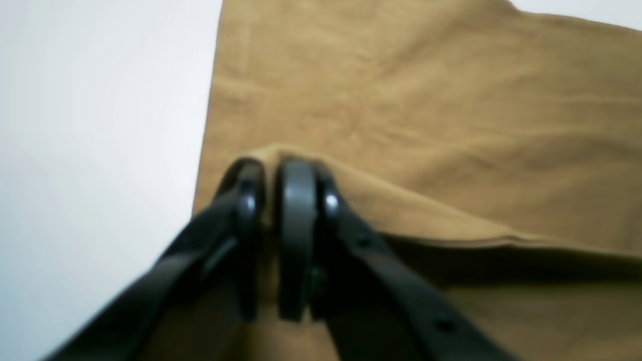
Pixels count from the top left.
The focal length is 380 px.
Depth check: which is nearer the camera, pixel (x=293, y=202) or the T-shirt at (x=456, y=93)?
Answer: pixel (x=293, y=202)
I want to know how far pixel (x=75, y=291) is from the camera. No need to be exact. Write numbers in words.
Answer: seventeen centimetres
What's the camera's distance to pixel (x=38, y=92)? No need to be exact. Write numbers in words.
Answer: twenty centimetres
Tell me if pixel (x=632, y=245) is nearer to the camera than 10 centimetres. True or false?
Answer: false
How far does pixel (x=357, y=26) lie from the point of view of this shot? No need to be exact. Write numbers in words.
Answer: twenty-five centimetres
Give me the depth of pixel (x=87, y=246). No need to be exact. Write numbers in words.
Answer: eighteen centimetres
